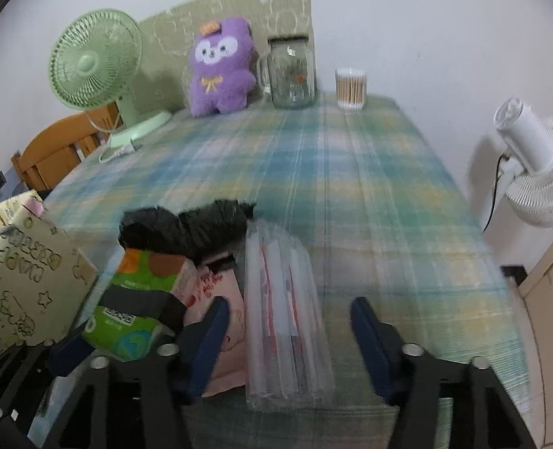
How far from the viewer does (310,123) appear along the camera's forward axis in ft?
1.136

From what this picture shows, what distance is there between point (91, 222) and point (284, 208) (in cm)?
24.3

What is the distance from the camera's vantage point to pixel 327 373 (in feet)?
0.349

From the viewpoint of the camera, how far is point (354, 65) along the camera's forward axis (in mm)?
424

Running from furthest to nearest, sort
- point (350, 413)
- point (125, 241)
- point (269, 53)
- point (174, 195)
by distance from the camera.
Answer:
point (269, 53)
point (174, 195)
point (125, 241)
point (350, 413)

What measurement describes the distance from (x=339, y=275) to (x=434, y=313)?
0.068m

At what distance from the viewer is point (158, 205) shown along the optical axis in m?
0.239

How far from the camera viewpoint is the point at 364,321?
0.287 ft

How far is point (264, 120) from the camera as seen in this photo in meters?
0.376

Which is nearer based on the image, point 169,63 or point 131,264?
point 131,264

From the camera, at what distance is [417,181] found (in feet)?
0.710

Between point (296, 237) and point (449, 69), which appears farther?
point (449, 69)

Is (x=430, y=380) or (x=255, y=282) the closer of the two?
(x=430, y=380)

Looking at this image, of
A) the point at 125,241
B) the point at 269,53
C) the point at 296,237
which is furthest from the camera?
the point at 269,53

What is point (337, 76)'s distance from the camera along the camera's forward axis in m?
0.367

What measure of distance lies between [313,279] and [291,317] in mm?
38

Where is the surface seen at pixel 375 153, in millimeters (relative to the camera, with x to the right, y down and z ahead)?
(114, -84, 262)

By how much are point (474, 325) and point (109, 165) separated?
1.762ft

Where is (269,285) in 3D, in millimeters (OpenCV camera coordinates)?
(-4, 33, 131)

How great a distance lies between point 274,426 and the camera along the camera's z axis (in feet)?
0.296

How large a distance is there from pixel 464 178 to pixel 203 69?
0.707 m

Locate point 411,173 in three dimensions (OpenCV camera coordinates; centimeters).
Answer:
(14.0, -5.6, 22.7)

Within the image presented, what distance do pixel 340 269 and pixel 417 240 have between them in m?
0.067
